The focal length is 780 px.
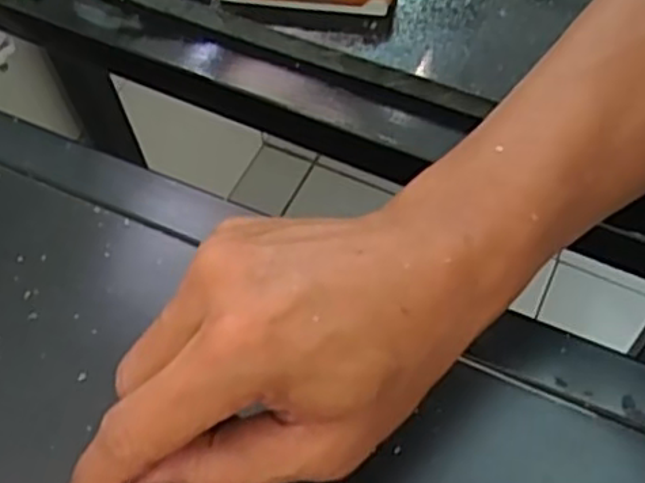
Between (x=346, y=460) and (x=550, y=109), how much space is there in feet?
0.49

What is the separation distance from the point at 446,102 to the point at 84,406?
234 mm

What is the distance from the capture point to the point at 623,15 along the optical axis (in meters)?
0.32

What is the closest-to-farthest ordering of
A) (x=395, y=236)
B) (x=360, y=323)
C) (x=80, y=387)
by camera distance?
(x=360, y=323) → (x=395, y=236) → (x=80, y=387)

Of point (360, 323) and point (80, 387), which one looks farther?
point (80, 387)

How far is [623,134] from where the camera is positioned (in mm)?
300

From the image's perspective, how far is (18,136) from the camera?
1.542ft

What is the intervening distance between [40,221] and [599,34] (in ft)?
1.01

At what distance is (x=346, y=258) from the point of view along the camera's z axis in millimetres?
270

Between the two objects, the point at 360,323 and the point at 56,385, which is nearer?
the point at 360,323

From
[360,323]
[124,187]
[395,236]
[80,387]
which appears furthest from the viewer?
[124,187]

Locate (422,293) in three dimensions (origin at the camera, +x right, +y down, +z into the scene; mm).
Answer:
(33, 17, 270)

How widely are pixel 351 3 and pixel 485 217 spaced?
17.3 cm

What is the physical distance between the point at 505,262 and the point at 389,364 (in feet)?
0.19

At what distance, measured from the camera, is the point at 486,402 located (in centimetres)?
38.6

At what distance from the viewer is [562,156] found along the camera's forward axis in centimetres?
28.8

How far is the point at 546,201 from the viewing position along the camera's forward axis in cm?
28.4

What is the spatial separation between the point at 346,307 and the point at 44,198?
0.26 meters

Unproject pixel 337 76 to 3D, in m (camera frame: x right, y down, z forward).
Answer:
(0.008, -0.090, 0.417)

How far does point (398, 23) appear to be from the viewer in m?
0.41

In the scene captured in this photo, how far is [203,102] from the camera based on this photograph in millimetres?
441

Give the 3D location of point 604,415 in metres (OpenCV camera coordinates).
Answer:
(0.129, 0.078, 0.378)

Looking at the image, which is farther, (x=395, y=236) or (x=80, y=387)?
(x=80, y=387)
